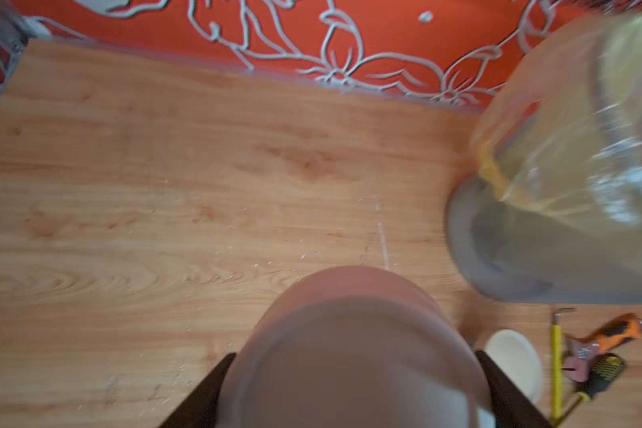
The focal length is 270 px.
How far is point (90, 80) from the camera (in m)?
0.416
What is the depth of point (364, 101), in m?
0.514
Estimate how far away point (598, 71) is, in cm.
21.3
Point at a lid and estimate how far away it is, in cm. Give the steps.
Pixel: (352, 334)
Edge pixels: (226, 379), (484, 379)
Apparent size = 484 - 226 = 258 px
True size: about 7.1 cm
Distance from the camera = focal length * true size / apparent size = 270 * 7.1 / 258 = 7.4 cm
